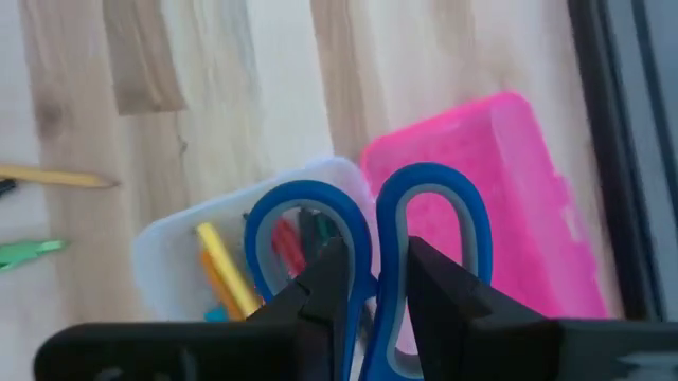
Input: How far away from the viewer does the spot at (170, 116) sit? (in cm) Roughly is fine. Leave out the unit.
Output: 22
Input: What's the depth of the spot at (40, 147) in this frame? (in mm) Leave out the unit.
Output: 200
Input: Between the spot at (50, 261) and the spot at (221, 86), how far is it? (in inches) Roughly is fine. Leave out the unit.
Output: 6
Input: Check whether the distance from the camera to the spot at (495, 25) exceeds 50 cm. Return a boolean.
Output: False
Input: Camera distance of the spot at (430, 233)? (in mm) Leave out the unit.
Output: 247
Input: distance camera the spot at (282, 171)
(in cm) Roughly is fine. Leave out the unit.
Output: 23
